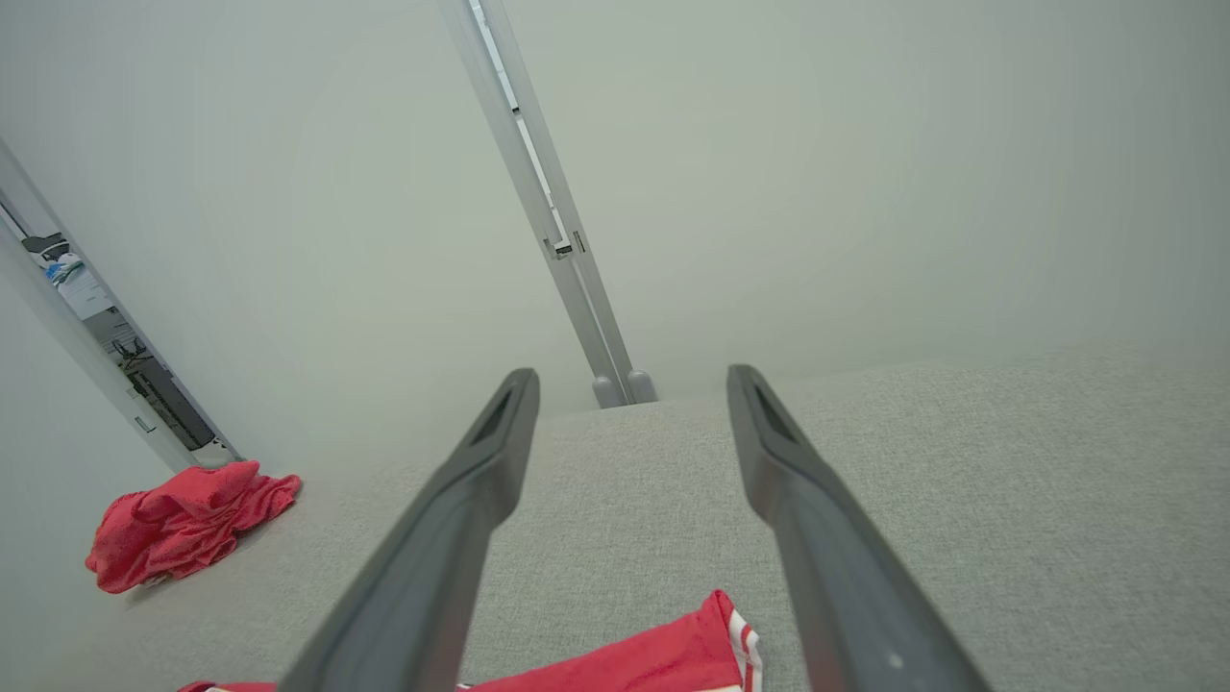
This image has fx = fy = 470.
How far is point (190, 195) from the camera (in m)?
0.86
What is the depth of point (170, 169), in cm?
83.8
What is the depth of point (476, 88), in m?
0.68
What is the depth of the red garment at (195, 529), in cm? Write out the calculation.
Real size ~ 10.0 cm
Endpoints: (173, 476), (210, 563)
Apparent size = sqrt((210 - 173)**2 + (563 - 476)**2) = 95 px
Distance from the camera = focal length * real size / apparent size = 470 * 10.0 / 95 = 49.5 cm
